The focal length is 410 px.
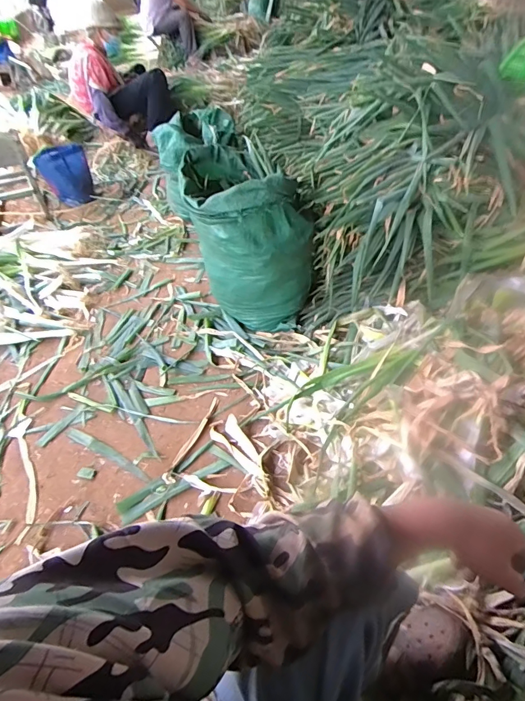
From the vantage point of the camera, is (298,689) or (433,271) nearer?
(298,689)

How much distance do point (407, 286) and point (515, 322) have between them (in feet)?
1.227

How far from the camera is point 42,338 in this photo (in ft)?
5.431

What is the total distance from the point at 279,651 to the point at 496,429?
0.651 metres

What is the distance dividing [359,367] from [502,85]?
0.894 meters

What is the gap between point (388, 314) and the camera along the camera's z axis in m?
1.313

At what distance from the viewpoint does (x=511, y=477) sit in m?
0.823

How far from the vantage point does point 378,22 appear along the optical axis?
175.1 cm

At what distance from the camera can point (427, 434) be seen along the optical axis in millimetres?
874

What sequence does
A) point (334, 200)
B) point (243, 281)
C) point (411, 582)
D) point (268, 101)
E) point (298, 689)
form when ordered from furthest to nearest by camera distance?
point (268, 101)
point (243, 281)
point (334, 200)
point (411, 582)
point (298, 689)

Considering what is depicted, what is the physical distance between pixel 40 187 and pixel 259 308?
1.613 meters

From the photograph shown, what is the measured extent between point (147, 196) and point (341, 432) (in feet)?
6.185

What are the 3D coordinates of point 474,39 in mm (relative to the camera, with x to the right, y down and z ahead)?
(1133, -1658, 2181)

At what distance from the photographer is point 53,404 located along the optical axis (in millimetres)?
1408

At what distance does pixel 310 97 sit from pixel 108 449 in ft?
4.806

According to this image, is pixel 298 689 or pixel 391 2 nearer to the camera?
pixel 298 689

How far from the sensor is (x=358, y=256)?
1248mm

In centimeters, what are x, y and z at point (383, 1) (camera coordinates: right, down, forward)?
(51.0, -147.4, 173.0)

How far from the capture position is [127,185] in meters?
2.433

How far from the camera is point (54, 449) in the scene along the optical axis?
1.280m

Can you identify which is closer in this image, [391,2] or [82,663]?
[82,663]

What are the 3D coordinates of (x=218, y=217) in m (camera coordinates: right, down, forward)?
(-0.122, -0.367, 1.134)

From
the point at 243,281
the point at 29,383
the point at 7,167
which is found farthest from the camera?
the point at 7,167
